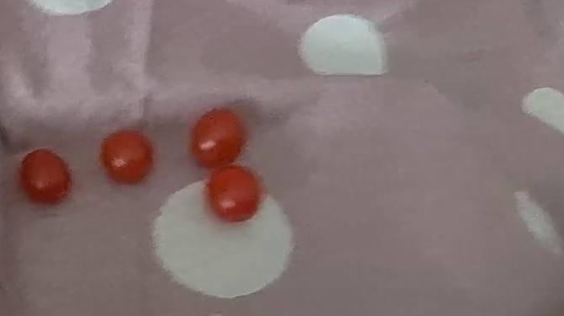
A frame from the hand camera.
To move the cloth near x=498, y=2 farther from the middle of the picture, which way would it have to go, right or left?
Right
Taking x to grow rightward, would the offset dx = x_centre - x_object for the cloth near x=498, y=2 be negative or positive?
Negative
